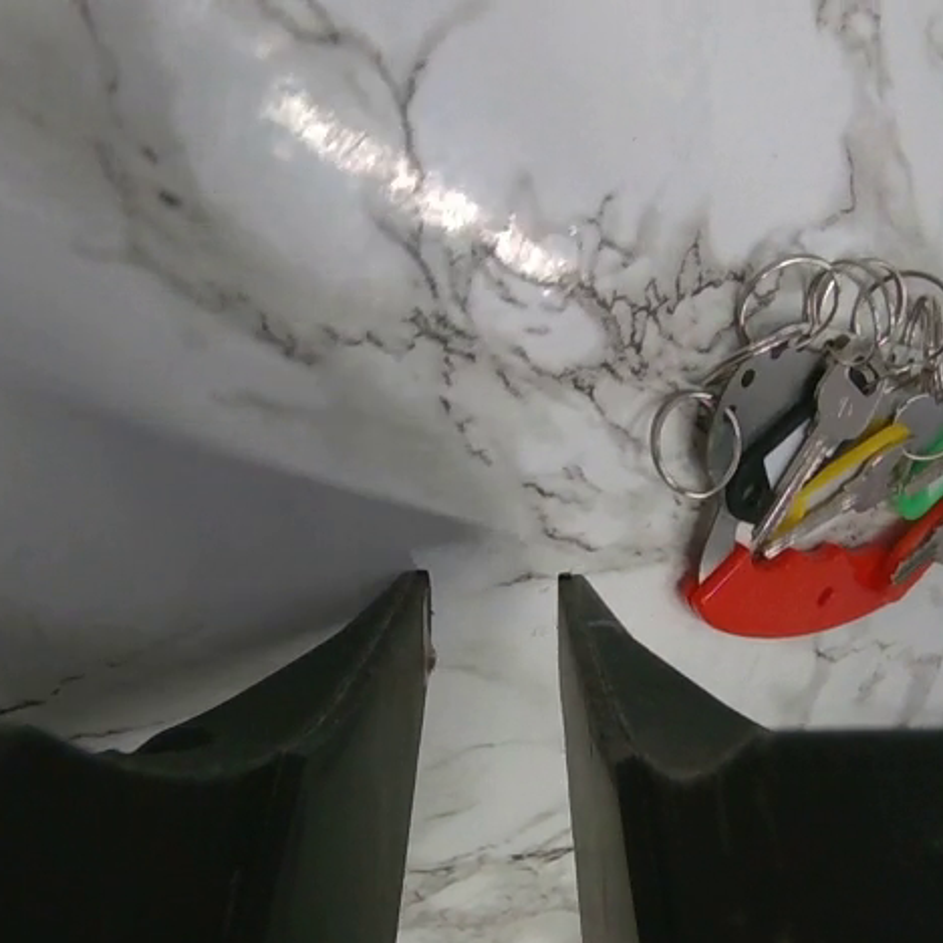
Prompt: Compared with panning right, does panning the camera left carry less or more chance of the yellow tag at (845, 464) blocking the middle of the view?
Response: less

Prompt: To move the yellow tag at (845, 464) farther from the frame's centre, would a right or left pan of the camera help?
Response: left

